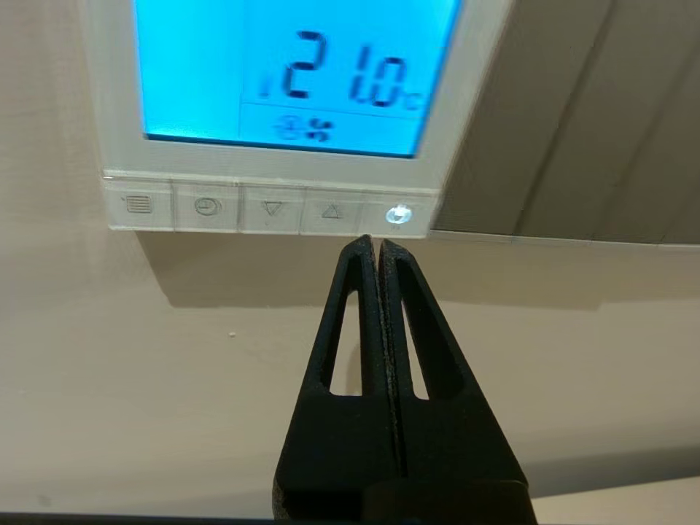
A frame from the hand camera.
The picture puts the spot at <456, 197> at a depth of fourteen centimetres.
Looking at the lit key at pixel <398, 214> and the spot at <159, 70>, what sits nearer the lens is the spot at <159, 70>.
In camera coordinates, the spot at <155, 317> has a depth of sixteen centimetres.
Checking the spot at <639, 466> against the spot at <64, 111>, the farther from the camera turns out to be the spot at <639, 466>.
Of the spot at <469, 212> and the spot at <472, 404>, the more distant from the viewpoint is the spot at <469, 212>.
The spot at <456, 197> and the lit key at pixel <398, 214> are two centimetres apart.
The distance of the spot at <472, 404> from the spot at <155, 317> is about twelve centimetres.
